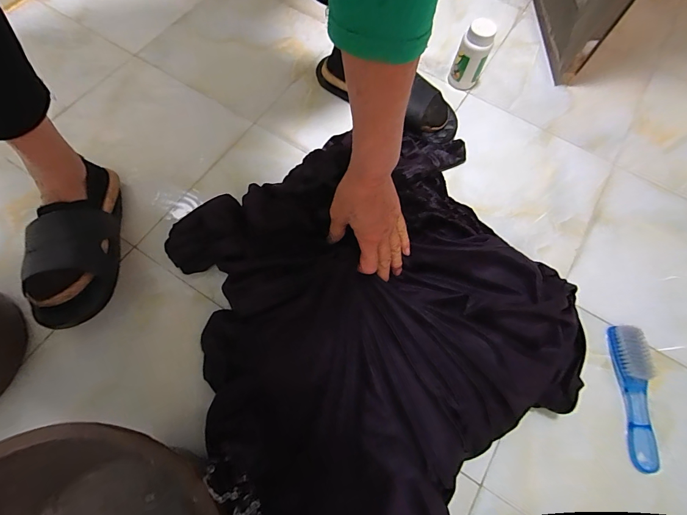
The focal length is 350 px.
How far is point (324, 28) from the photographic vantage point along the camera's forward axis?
2.358 ft

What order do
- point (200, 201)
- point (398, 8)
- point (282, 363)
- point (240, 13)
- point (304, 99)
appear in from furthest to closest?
point (240, 13) → point (304, 99) → point (200, 201) → point (282, 363) → point (398, 8)

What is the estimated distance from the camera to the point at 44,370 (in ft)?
1.512

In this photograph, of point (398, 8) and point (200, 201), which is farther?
point (200, 201)

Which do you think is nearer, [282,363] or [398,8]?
[398,8]

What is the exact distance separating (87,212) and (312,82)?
45.1cm

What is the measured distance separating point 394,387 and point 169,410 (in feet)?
0.962

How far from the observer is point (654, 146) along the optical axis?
62.9cm

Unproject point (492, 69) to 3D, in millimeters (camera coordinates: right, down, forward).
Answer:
(299, -377, 700)

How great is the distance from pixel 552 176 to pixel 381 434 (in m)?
0.532

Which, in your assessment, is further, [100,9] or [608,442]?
[100,9]

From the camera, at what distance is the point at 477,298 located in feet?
1.488

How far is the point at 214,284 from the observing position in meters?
0.522

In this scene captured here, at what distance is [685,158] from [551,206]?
280mm

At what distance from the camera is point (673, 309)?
0.555 meters

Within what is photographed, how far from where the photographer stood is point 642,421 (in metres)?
0.467

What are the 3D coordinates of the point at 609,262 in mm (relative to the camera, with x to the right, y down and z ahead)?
(460, 8, 603)

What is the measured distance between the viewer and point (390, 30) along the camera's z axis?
264 millimetres

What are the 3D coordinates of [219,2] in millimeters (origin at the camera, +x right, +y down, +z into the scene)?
(-267, -550, 752)

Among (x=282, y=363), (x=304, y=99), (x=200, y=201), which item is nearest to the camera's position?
(x=282, y=363)

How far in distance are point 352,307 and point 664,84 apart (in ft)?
2.578

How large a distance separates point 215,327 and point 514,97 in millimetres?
689

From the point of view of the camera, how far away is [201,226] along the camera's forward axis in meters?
0.474
